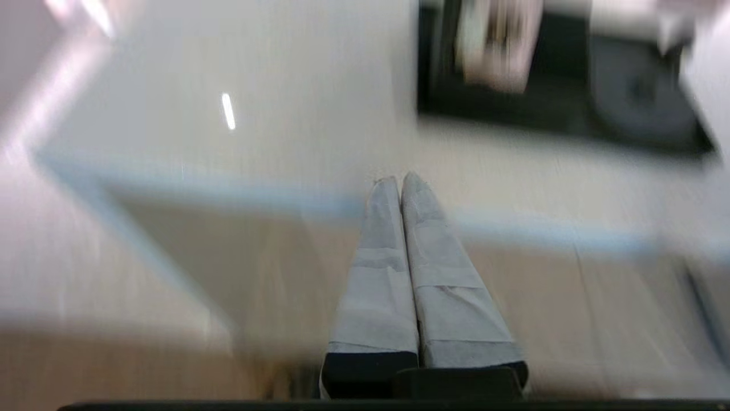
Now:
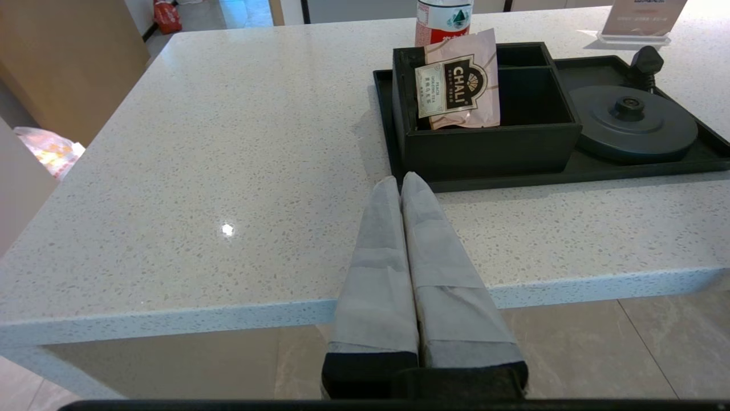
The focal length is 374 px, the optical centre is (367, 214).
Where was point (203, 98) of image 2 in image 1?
out of view
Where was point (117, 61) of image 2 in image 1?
out of view
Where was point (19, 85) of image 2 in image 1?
out of view
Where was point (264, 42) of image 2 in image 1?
out of view
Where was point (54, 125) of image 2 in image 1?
out of view
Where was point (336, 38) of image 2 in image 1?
out of view
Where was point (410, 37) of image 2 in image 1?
out of view
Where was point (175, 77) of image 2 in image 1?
out of view
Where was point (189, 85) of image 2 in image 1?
out of view
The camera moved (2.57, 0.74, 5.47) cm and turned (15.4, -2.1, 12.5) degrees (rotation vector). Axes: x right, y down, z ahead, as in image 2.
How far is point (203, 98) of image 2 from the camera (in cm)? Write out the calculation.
Same point in image 1: out of view, so can't triangulate
Estimated depth ≈ 52.1 cm
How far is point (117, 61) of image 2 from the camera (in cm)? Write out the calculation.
Same point in image 1: out of view, so can't triangulate
Estimated depth ≈ 217.7 cm
